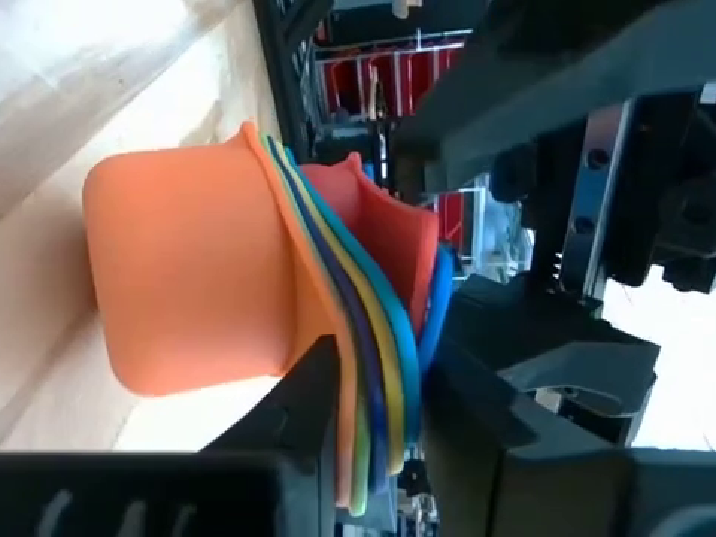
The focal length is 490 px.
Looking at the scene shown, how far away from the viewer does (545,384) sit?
13.9 centimetres

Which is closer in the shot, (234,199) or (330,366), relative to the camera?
(330,366)

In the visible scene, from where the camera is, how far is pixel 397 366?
9.0cm

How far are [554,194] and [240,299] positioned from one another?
9.9 centimetres

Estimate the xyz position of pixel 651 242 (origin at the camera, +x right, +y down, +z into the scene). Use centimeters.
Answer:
(8.5, -0.7, 14.5)

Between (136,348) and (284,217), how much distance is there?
53 millimetres

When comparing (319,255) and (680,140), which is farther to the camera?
(680,140)

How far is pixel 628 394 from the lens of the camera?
0.148 meters

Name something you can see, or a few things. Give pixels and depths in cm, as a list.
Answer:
- stacked flat handles (369, 391): 8.9 cm

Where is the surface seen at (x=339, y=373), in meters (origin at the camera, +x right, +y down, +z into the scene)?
(-0.003, 0.019, 0.085)

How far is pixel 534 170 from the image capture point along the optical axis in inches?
5.97

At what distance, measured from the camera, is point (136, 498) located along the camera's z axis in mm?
34

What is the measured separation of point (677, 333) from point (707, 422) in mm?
667

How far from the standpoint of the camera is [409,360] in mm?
90

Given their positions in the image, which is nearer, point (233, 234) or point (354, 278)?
point (354, 278)

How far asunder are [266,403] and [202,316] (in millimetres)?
62

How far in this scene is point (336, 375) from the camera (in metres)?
0.084

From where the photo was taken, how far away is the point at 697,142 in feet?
0.434
